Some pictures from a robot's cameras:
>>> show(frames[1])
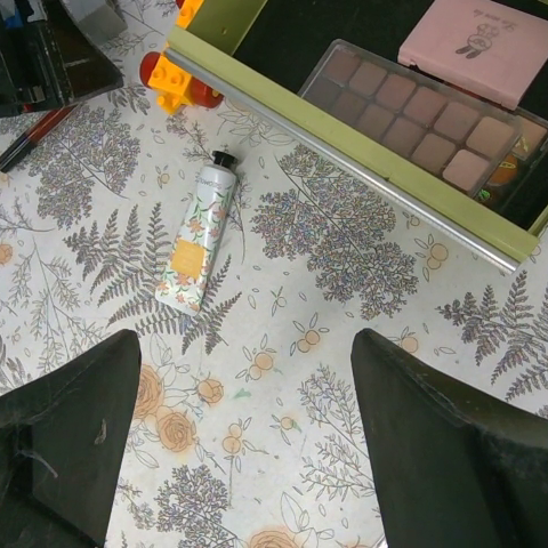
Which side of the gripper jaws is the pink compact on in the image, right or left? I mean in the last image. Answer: right
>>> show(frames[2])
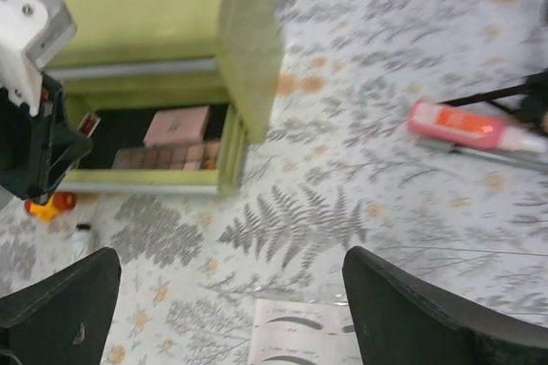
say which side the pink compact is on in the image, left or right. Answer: left
